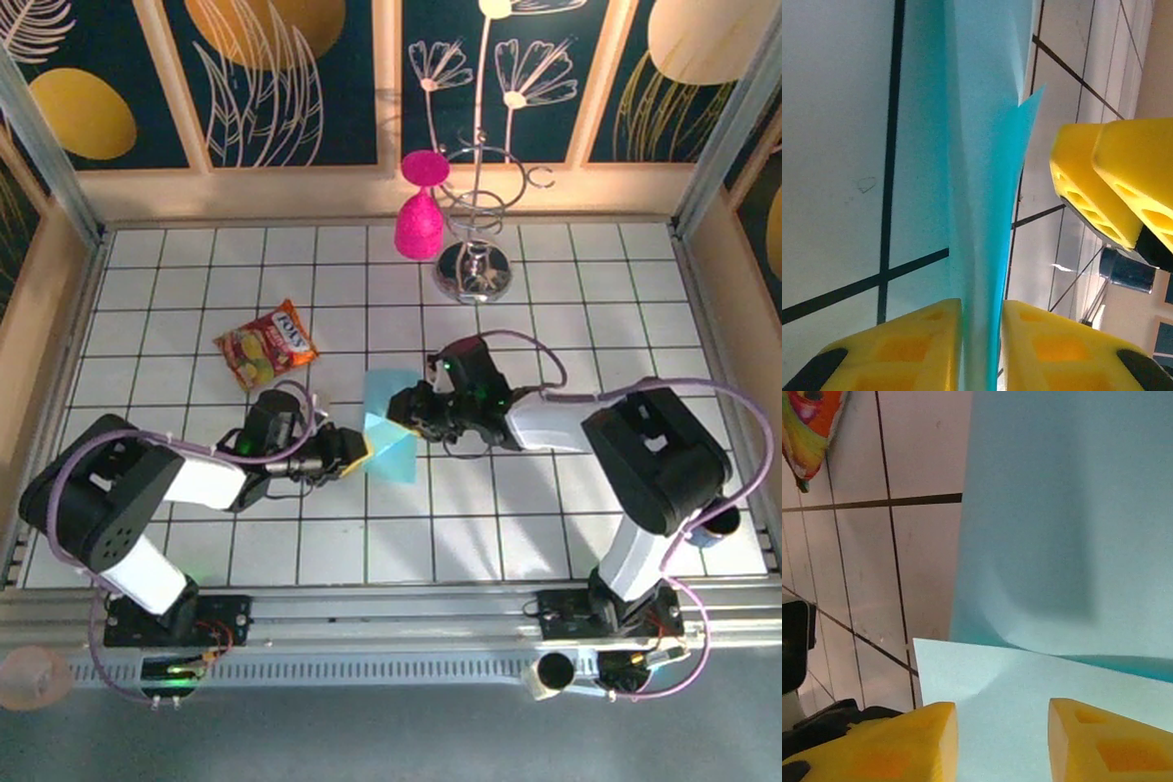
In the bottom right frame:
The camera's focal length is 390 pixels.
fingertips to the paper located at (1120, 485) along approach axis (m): 0.036
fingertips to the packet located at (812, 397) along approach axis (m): 0.172
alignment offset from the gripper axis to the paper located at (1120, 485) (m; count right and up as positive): [0.032, 0.048]
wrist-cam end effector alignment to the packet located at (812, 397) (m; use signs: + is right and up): [-0.105, 0.067]
